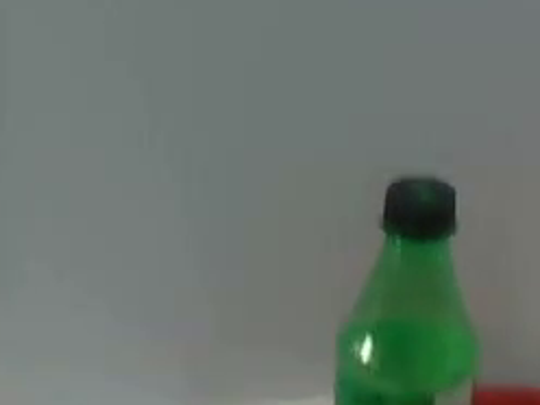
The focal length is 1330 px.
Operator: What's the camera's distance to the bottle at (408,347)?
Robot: 21.8 in
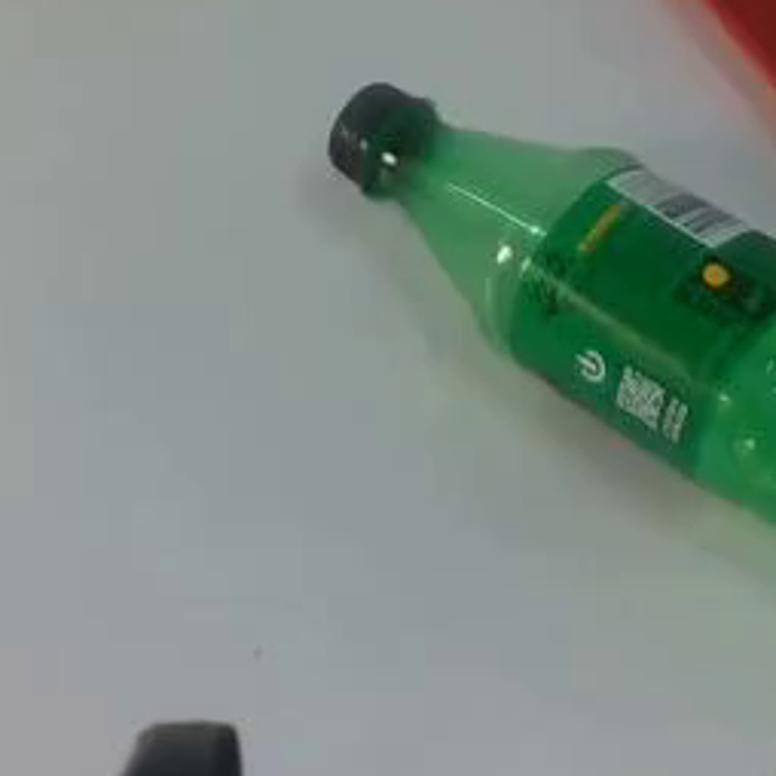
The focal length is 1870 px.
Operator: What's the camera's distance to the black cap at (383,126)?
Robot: 20.3 in
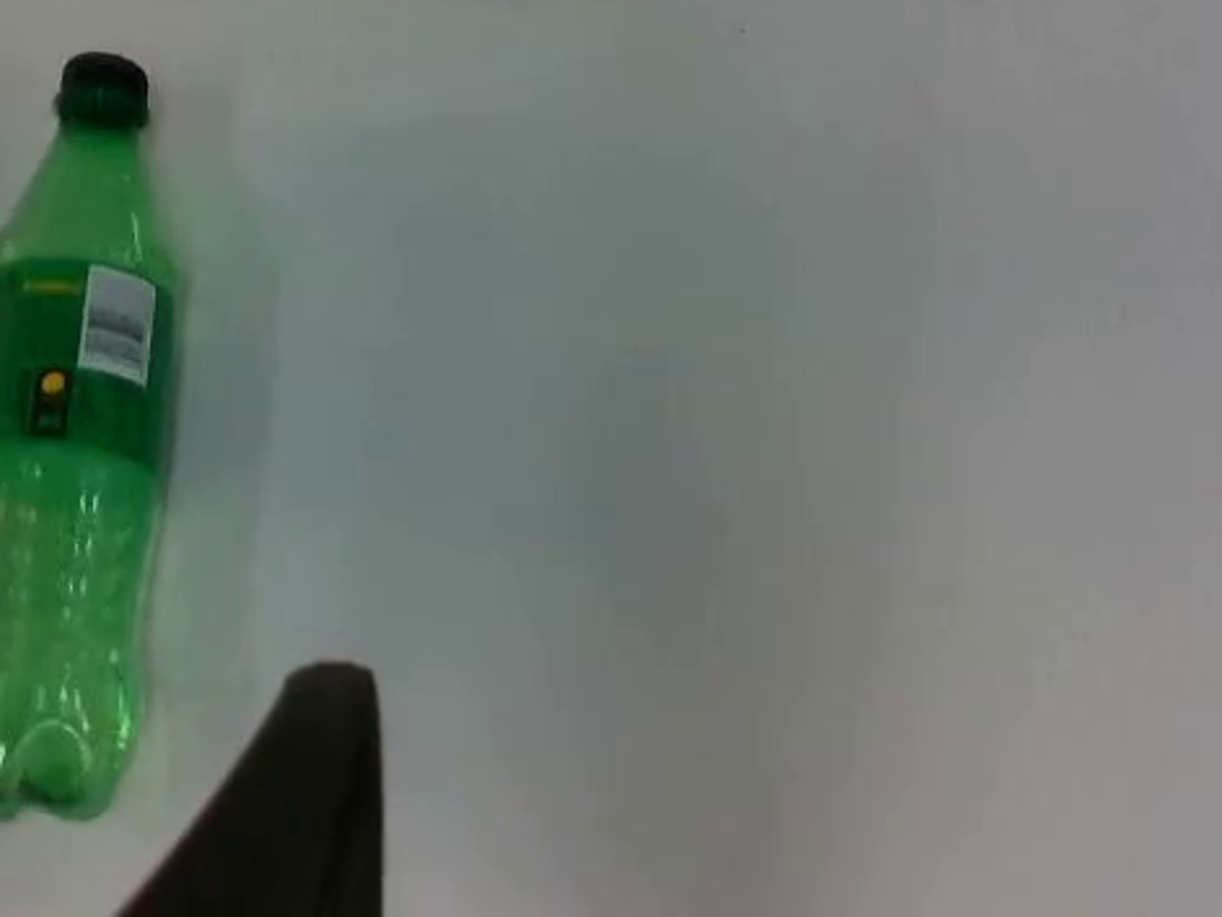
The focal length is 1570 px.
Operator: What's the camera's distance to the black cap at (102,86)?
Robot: 20.2 in
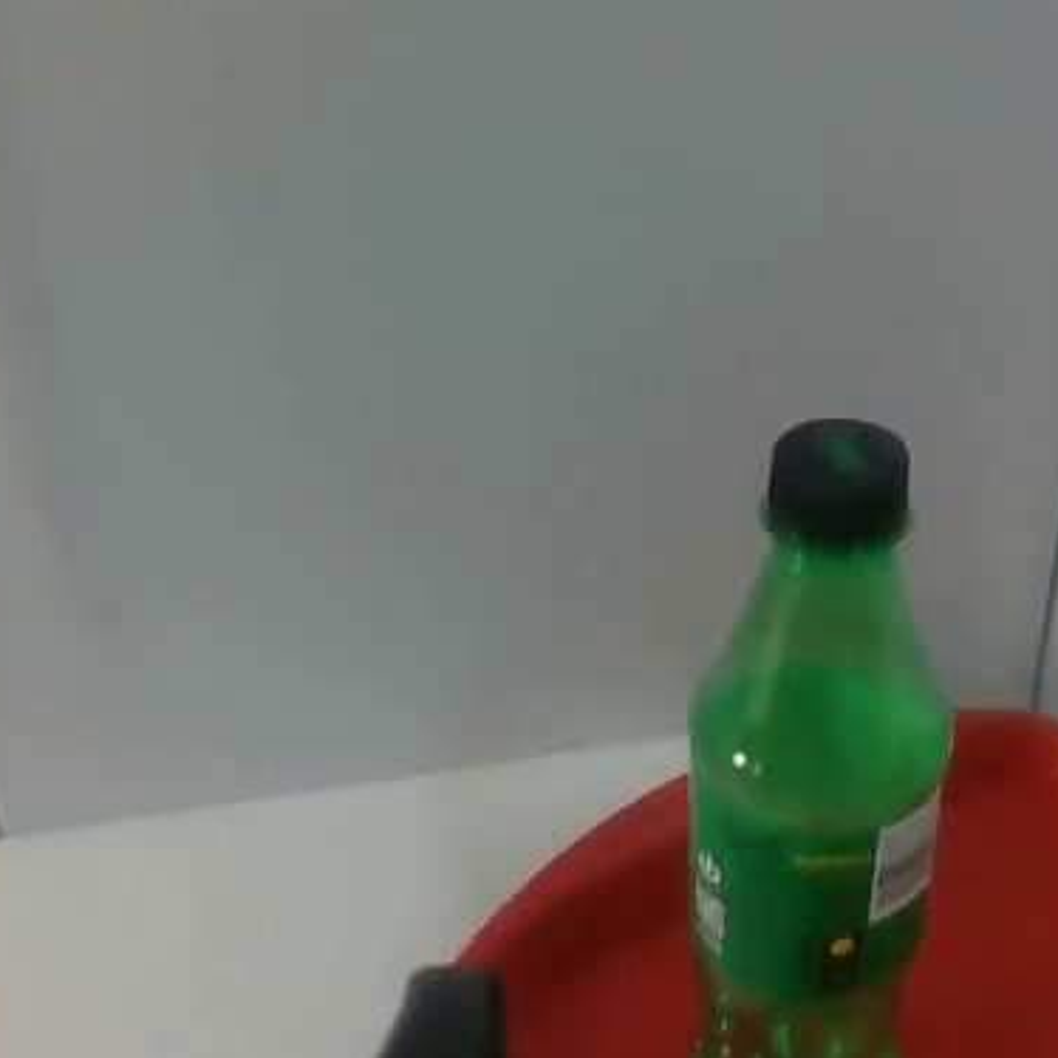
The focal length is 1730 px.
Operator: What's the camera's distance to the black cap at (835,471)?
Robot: 14.2 in
